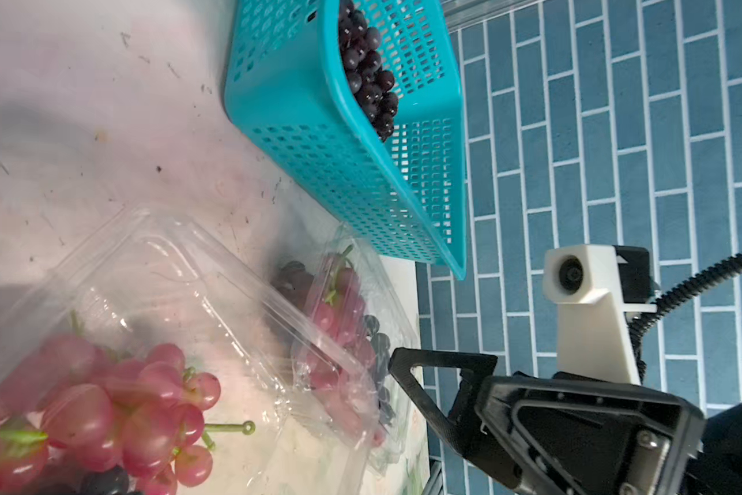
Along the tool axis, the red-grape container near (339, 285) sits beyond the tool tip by 17.8 cm.
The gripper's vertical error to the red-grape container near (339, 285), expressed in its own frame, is 4.5 cm down.
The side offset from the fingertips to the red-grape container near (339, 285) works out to 0.2 cm to the left.
